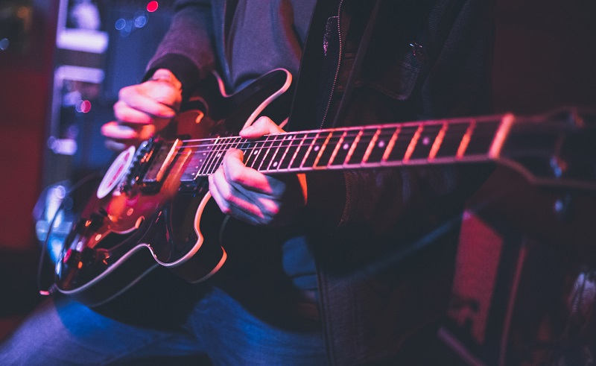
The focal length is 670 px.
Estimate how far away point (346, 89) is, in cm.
113.2
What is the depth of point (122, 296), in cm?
126.1
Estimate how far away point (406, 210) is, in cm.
114.1
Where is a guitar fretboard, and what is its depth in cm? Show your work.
Pixel: (354, 147)
Edge pixels: (191, 158), (506, 131)
Apparent size = √((506 − 191)² + (158 − 131)²) = 316 px
Physical size ≈ 43.0 cm
Distance from the camera = focal length × physical size / apparent size = 670 × 43.0 / 316 = 91.2 cm
